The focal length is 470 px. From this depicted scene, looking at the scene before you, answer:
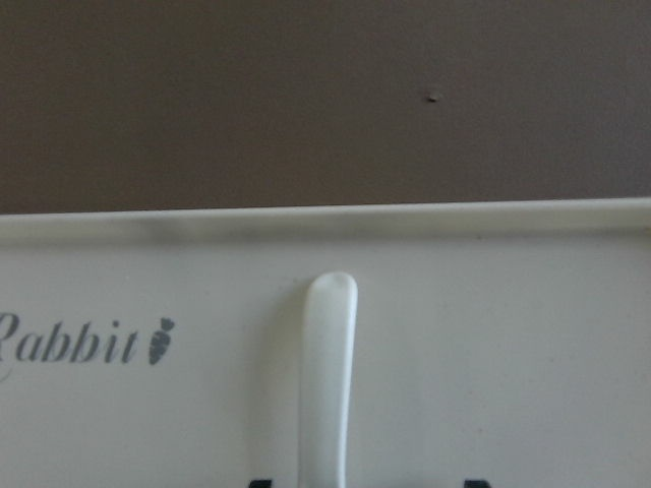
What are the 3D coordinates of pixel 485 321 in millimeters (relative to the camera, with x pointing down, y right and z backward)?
(26, 53, -157)

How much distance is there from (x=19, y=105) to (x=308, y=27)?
0.118 metres

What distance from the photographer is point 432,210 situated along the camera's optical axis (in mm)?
159

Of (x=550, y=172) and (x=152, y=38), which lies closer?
(x=550, y=172)

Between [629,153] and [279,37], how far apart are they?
12.9 cm

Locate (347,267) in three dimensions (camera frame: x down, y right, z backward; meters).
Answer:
(0.009, 0.007, -0.164)

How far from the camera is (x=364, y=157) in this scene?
167 mm

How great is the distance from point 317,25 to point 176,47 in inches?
2.15

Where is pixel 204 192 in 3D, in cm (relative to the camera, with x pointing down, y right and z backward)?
(-1.8, -4.5, -17.3)

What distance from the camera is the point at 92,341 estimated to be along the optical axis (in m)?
0.172

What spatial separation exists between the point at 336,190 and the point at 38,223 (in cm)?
11.1

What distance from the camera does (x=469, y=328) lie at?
15.7cm

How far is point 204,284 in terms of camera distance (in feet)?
0.555

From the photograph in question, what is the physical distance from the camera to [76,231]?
0.174 meters

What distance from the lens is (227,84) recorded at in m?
0.176

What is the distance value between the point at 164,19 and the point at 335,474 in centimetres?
17.7

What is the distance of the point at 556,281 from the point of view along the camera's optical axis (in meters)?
0.155

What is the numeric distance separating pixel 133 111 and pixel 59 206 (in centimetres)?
4.6

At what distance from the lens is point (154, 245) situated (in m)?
0.172

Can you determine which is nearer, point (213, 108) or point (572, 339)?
point (572, 339)
